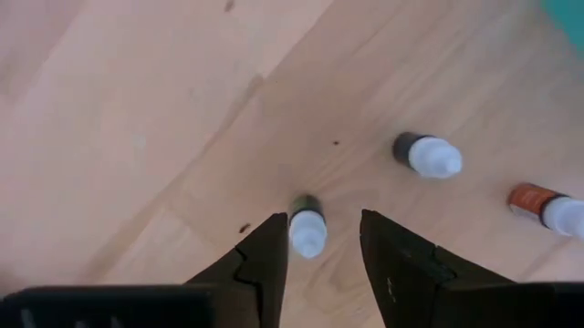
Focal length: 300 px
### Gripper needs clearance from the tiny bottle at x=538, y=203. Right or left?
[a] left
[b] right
a

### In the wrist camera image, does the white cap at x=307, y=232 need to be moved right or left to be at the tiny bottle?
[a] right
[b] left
a

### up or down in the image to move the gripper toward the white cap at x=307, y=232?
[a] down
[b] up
a

